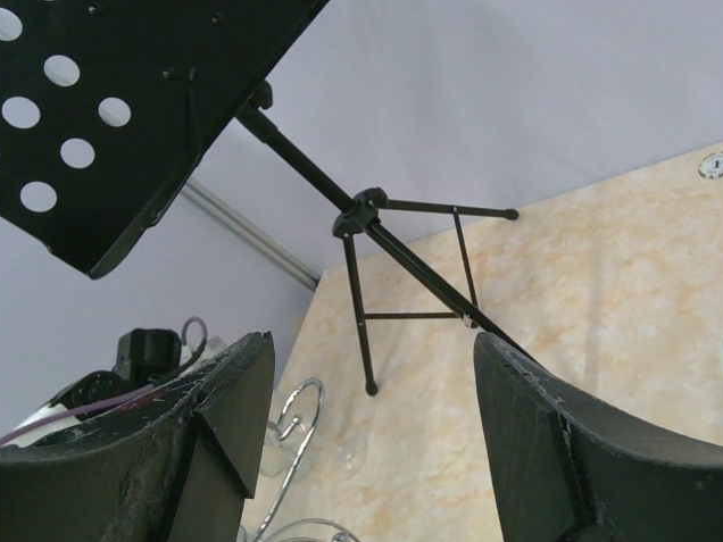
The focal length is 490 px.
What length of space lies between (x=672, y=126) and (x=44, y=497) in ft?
2.359

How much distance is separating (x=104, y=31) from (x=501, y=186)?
56.8 centimetres

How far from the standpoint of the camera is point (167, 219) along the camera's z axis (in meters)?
0.957

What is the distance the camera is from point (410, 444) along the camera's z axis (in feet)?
2.162

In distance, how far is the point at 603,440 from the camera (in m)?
0.070

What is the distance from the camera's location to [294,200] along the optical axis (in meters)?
0.956

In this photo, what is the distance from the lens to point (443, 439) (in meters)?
0.626

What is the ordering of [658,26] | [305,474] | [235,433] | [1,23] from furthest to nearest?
1. [305,474]
2. [658,26]
3. [1,23]
4. [235,433]

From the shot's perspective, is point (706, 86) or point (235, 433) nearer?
point (235, 433)

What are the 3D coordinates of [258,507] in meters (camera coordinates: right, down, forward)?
(-0.168, 0.386, 0.803)

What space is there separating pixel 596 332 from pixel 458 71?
36.9 cm

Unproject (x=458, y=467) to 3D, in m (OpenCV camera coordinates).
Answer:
(0.118, 0.238, 0.587)

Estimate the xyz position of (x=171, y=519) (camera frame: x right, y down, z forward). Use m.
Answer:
(-0.030, 0.039, 0.077)

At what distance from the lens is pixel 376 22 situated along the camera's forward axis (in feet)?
2.010

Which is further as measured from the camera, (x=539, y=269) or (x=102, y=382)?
(x=539, y=269)

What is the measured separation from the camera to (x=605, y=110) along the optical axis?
24.01 inches

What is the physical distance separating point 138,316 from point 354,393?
0.408 metres

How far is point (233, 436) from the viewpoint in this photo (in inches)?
4.25

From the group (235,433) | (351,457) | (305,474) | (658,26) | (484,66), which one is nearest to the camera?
(235,433)

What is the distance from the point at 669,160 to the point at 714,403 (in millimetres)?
342

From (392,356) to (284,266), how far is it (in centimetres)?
41.8

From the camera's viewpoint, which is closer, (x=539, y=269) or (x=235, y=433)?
(x=235, y=433)

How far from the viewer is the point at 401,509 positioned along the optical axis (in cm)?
60.8
